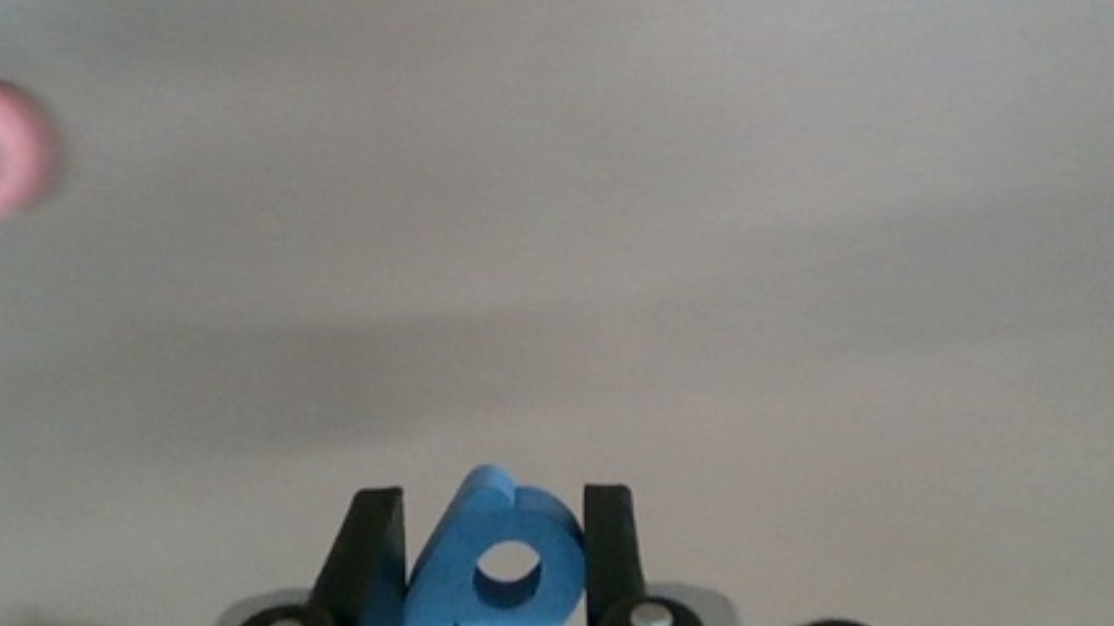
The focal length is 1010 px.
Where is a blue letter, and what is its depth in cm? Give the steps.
Location: (492, 583)
Opposite edges: (424, 548), (563, 624)
Apparent size = sqrt((563 - 424)^2 + (624 - 548)^2) = 158 px
Real size ≈ 2.4 cm
Depth = focal length * real size / apparent size = 1010 * 2.4 / 158 = 15.3 cm
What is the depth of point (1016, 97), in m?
0.236
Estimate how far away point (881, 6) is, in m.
0.229
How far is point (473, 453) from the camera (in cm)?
25.9
